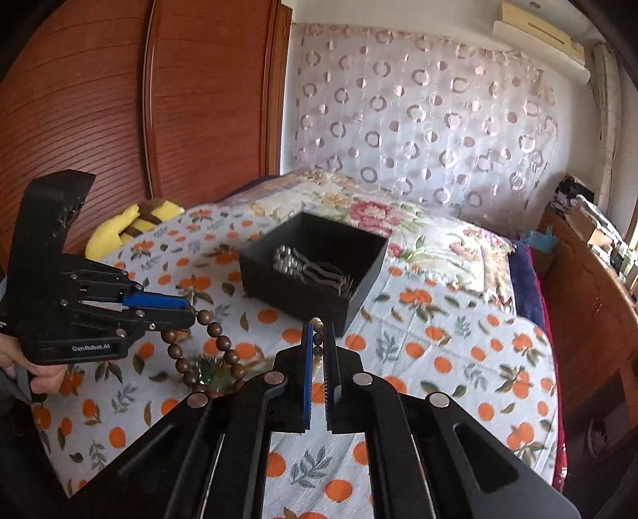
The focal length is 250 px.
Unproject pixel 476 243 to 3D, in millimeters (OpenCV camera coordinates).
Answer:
(774, -126, 1014)

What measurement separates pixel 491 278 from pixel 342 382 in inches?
39.22

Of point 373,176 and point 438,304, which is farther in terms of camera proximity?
point 373,176

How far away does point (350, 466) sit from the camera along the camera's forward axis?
0.139 meters

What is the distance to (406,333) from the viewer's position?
0.810 ft

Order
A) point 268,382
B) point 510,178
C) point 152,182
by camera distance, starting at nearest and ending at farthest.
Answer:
point 268,382
point 152,182
point 510,178

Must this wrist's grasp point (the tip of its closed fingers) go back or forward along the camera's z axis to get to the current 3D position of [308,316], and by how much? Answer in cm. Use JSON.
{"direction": "forward", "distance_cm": 11.1}

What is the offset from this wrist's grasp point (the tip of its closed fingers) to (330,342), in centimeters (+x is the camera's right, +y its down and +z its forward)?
(0.4, -0.6, -2.9)

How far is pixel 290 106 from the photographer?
6.413 ft

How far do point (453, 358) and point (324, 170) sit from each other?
222.1 centimetres

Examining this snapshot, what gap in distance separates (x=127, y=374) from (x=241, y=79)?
1266 mm

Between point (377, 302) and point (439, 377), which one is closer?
point (439, 377)

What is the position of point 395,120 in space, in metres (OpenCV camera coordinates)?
(0.631, -1.205, 1.656)

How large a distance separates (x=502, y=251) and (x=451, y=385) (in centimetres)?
114.8

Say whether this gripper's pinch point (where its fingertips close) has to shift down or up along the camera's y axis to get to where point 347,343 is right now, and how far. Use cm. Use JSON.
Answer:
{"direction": "down", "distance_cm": 3.7}

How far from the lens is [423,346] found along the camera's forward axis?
233 mm

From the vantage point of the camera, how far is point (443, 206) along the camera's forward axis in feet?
6.098

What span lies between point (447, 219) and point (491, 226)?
0.940 meters

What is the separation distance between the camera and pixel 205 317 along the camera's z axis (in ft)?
0.610

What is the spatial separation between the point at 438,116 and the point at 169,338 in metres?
2.096

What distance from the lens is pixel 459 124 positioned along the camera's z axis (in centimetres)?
142.7

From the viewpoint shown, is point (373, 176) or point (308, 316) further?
point (373, 176)

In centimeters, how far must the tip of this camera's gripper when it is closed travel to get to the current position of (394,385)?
11.9

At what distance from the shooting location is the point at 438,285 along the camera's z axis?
314 millimetres

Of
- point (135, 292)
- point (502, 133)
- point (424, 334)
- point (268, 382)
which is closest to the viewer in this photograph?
point (268, 382)

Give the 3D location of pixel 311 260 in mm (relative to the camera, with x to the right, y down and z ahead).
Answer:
(-10, -13, 348)

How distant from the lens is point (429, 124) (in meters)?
1.551
